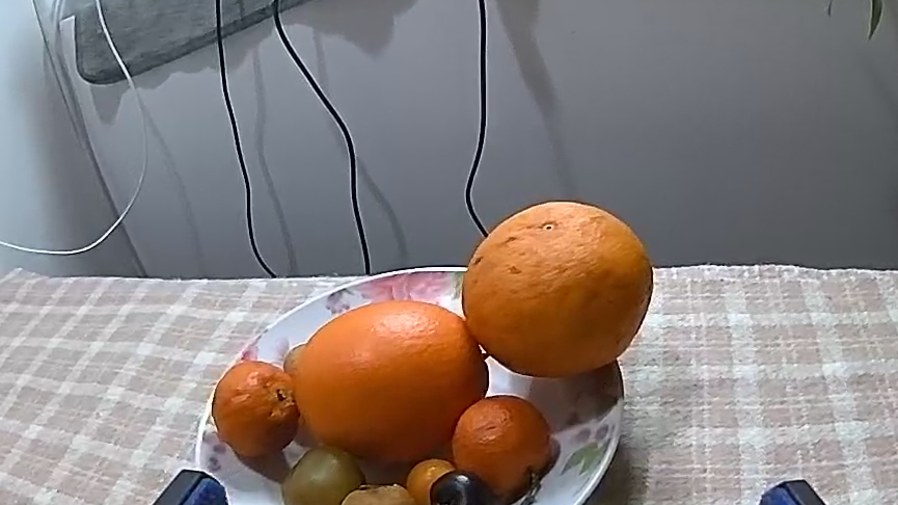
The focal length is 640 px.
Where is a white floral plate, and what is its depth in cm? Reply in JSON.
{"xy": [582, 410], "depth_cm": 24.7}
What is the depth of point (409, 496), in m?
0.213
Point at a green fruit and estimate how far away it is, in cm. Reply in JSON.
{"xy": [317, 485], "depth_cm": 21.9}
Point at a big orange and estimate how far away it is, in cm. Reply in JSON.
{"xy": [386, 377], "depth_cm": 22.7}
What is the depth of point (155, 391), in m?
0.325
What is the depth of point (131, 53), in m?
0.497
